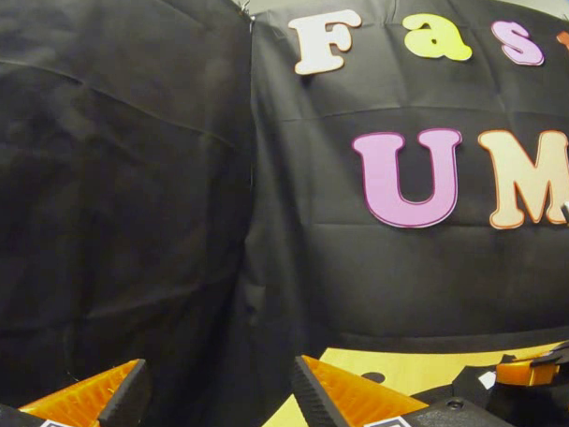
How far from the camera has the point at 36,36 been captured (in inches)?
8.75

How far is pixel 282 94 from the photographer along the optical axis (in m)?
0.957

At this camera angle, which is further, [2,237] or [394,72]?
[394,72]

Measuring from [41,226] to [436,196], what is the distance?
856 mm

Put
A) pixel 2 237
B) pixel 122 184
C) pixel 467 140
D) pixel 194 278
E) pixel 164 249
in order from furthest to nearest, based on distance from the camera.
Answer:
pixel 467 140 > pixel 194 278 > pixel 164 249 > pixel 122 184 > pixel 2 237

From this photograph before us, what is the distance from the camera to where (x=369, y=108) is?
2.724 ft

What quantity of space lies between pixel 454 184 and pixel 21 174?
908mm

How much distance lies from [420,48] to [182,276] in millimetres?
1019

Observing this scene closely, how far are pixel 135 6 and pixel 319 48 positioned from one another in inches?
26.72

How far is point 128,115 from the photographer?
0.418 m

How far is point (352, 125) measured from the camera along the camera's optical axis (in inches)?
33.56

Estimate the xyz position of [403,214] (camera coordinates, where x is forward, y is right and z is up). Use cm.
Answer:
(78.3, 33.6, -0.3)

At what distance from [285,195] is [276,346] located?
557 millimetres

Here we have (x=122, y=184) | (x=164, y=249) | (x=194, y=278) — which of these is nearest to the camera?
(x=122, y=184)

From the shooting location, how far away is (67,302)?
28.5 cm

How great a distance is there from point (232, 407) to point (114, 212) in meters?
0.757

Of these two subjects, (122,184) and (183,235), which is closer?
(122,184)

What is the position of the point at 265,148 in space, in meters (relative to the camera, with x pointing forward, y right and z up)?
(0.956, -0.058, 0.243)

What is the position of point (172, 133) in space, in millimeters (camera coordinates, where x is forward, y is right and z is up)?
(535, -214, 183)

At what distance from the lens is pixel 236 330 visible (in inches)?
31.01

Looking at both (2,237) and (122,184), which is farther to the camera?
(122,184)

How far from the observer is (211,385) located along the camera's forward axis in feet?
2.136

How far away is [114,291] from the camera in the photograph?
0.365 m
